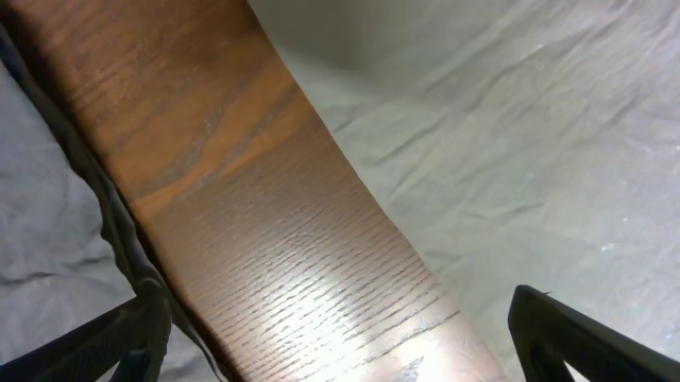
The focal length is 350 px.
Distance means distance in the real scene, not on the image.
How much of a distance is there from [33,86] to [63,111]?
20 mm

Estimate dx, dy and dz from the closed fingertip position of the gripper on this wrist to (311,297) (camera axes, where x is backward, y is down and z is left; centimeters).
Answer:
(-13.0, 3.6, 1.6)

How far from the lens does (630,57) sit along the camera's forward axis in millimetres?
178

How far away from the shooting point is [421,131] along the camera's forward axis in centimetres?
19.9

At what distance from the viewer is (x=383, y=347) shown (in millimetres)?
232

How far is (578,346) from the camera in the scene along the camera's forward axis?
6.9cm

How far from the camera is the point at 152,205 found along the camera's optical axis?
213 millimetres

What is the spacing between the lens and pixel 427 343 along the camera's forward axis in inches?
9.12

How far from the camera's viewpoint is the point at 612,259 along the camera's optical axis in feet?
0.704

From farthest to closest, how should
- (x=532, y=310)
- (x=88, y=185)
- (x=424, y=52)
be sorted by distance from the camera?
(x=88, y=185), (x=424, y=52), (x=532, y=310)

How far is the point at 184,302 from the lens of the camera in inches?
8.85

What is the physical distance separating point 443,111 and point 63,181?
232 millimetres

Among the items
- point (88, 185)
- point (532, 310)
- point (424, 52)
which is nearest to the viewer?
point (532, 310)

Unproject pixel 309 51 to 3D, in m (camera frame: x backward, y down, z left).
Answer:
(-0.195, -0.079, 0.015)

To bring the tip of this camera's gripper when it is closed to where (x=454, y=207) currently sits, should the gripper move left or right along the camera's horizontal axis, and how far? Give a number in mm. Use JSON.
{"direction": "right", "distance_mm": 71}

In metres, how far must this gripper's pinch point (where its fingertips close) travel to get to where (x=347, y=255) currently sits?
0.126

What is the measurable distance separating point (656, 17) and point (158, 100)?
26.7 cm

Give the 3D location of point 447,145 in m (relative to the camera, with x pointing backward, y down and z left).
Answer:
(-0.200, -0.025, -0.064)

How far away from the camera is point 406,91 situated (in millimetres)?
194

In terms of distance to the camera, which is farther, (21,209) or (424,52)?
(21,209)

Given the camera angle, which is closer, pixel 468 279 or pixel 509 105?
pixel 509 105

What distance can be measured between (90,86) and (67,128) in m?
0.029

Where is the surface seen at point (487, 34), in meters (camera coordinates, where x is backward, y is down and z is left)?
(-0.181, -0.082, -0.080)

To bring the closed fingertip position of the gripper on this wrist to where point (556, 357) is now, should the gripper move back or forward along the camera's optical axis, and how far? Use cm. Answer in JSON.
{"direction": "back", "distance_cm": 1.7}

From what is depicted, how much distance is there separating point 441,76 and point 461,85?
0.48 inches

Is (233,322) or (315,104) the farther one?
(233,322)

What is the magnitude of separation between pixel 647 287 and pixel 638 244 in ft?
0.102
